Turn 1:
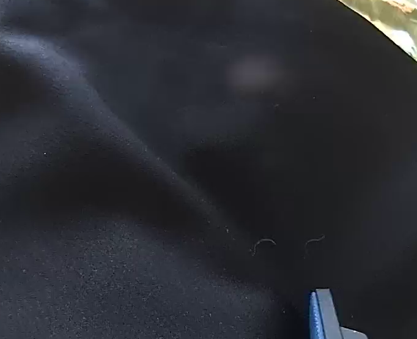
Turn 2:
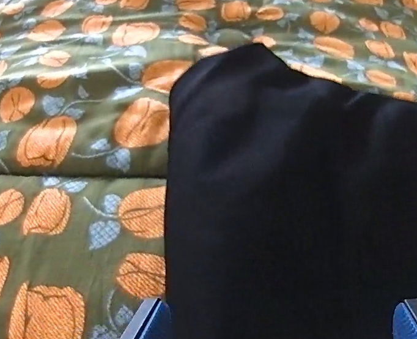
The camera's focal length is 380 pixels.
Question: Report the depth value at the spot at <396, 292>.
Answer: The spot at <396, 292> sits about 16.8 centimeters away.

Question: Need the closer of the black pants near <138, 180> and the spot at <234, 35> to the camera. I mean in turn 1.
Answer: The nearer one is the black pants near <138, 180>.

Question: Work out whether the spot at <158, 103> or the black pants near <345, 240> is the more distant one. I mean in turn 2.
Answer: That would be the spot at <158, 103>.

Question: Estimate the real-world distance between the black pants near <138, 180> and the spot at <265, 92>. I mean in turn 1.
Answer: I get 6.6 centimeters.

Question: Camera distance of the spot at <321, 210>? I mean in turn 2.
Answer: Roughly 18.3 centimeters from the viewpoint.

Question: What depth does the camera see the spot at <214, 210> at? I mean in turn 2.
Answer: Around 18.8 centimeters.

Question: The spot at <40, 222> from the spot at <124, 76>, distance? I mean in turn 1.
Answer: ~6.7 centimeters

